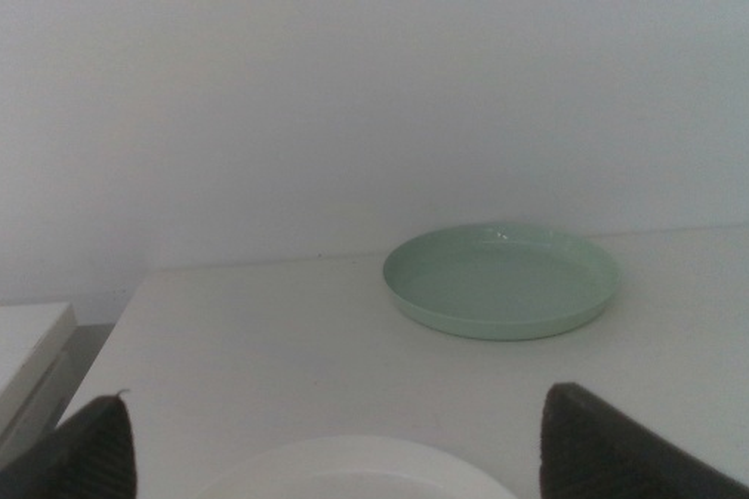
fingertip move to the white bowl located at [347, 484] (centimetres; use signs: + is right and up and forward): [+1, -18, +20]
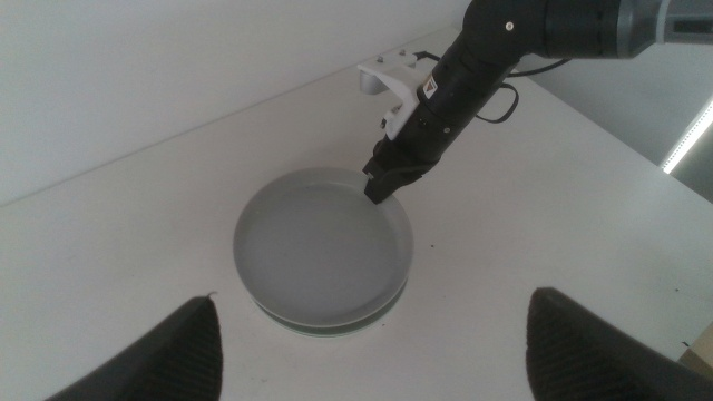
fingertip move to the white bracket-like fixture (centimetres; use signs: + is right and up and forward): [+3, +0, +38]
